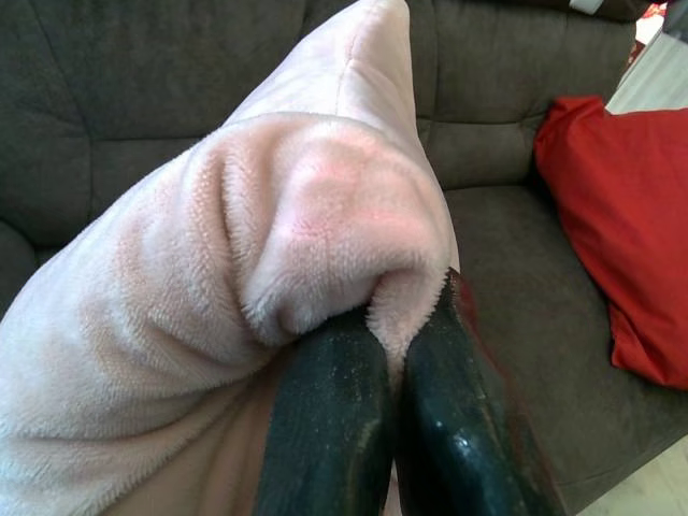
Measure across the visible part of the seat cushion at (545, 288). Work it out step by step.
Actual span ≈ 48.9 cm
Edge pixels: (494, 187), (636, 468)
Span in pixels = √((636 − 494)² + (468 − 187)²) = 315 px
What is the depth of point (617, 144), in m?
0.77
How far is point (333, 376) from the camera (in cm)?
5.8
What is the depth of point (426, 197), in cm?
7.1
